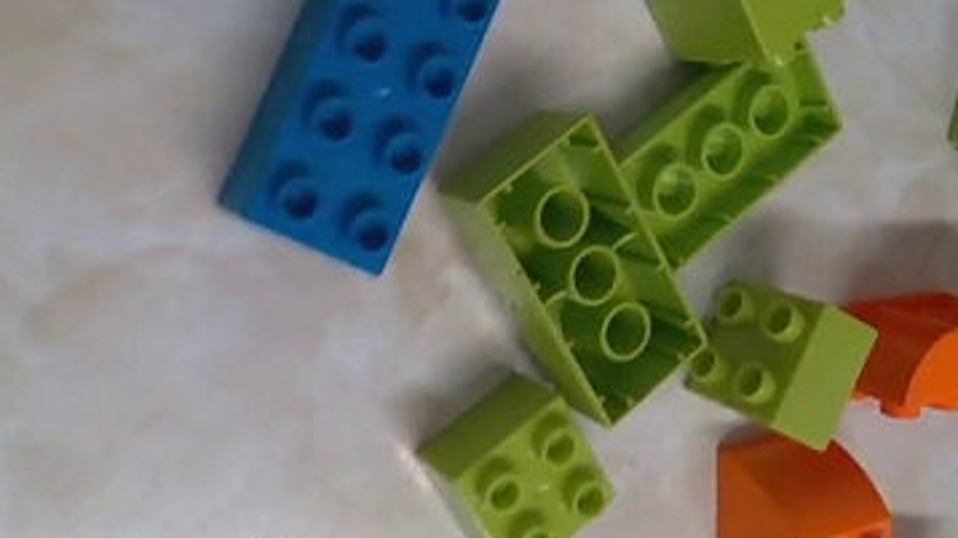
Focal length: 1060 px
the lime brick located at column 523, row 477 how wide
about 0.032 m
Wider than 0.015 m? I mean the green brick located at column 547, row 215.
yep
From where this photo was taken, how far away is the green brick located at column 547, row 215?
about 0.229 m
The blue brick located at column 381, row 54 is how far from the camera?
about 0.198 m
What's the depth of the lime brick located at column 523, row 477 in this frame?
about 0.231 m
